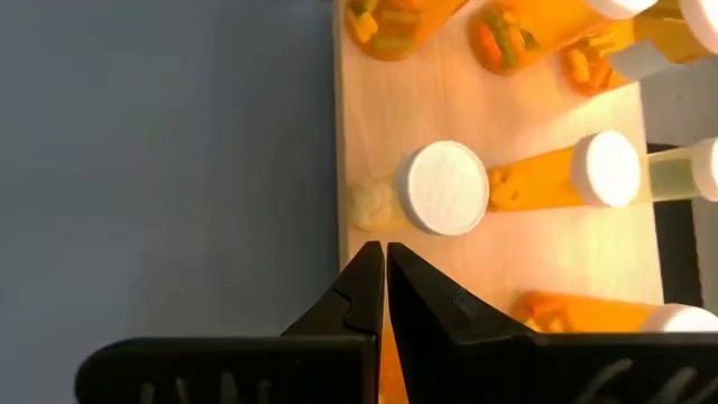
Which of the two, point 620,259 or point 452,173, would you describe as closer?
point 452,173

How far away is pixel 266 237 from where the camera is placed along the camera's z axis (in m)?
0.19

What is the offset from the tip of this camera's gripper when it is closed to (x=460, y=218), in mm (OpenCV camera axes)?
(22, -13, 5)

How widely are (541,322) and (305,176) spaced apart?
138 mm

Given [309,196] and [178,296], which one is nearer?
[178,296]

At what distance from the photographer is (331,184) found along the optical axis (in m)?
0.20

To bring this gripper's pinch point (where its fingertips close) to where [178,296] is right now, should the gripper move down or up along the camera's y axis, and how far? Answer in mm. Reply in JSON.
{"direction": "down", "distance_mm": 27}

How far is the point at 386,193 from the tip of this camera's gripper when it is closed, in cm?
3.7

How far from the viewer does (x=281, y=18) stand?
20.1cm

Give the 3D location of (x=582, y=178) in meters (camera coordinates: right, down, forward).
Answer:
(0.079, -0.007, 0.128)

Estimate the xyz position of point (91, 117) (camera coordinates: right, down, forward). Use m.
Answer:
(-0.121, -0.038, 0.165)

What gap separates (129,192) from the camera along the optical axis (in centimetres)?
16.7

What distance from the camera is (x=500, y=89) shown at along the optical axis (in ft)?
0.64

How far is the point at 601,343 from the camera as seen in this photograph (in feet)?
0.12

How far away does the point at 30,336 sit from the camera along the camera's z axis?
0.492ft

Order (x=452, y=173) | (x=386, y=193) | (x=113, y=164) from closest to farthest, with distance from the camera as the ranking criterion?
(x=452, y=173) → (x=386, y=193) → (x=113, y=164)

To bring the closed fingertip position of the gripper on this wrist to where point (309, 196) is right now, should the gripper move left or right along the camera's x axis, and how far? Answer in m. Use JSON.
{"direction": "left", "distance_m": 0.036}

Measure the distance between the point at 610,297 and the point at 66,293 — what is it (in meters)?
0.27

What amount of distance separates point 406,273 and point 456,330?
24mm

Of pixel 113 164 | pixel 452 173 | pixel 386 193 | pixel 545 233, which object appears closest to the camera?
pixel 452 173

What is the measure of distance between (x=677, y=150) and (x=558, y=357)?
18.3 centimetres

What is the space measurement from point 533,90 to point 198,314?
0.689 ft

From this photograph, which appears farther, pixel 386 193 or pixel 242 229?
pixel 242 229

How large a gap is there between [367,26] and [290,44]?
0.06 metres

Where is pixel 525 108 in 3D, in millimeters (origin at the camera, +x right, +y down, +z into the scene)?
(92, -50, 199)

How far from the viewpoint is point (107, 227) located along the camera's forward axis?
16.3 centimetres

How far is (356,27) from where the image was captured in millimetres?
159
